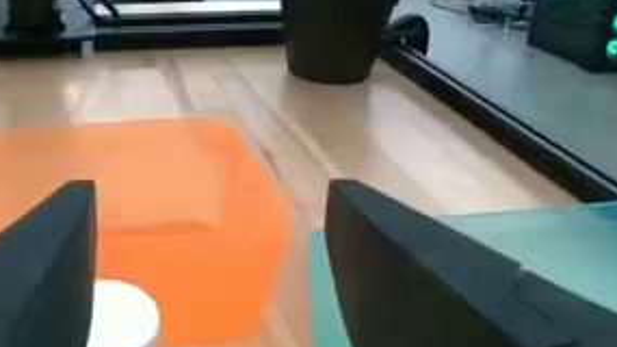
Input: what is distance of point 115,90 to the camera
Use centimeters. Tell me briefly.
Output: From where the picture was taken, point 115,90 is about 62.4 cm away.
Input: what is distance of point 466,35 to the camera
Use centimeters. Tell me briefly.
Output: From where the picture was taken, point 466,35 is about 413.1 cm away.
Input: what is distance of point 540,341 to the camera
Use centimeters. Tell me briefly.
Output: From where the picture was taken, point 540,341 is about 6.9 cm away.
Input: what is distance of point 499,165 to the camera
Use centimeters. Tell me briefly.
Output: From where the picture was taken, point 499,165 is about 57.5 cm away.
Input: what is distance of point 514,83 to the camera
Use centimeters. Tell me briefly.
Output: From where the picture was taken, point 514,83 is about 346.3 cm away.
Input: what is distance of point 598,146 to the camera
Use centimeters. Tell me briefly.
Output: From where the picture was taken, point 598,146 is about 286.7 cm away.
